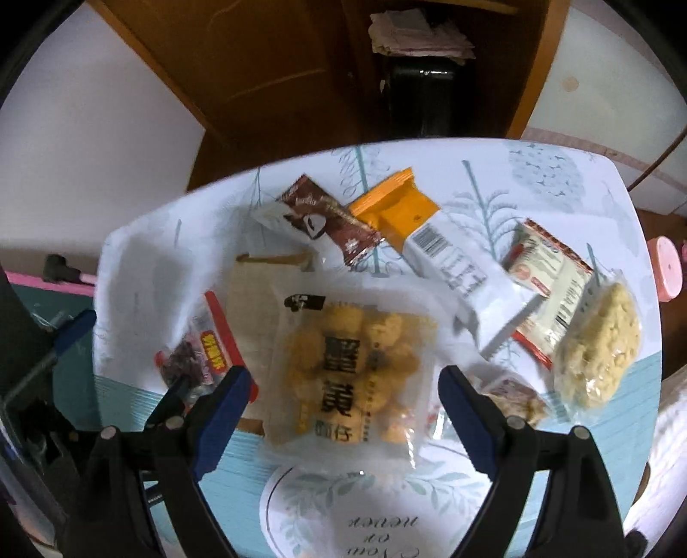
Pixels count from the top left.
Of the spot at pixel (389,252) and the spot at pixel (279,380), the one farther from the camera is the spot at pixel (389,252).
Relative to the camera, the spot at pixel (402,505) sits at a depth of 13.9 centimeters.
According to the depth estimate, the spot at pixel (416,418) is 12.0 centimeters from the camera.
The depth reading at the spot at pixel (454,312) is 14.0 centimeters.
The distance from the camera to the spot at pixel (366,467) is 12.3 centimeters.
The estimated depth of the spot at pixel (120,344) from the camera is 21.2 centimeters.
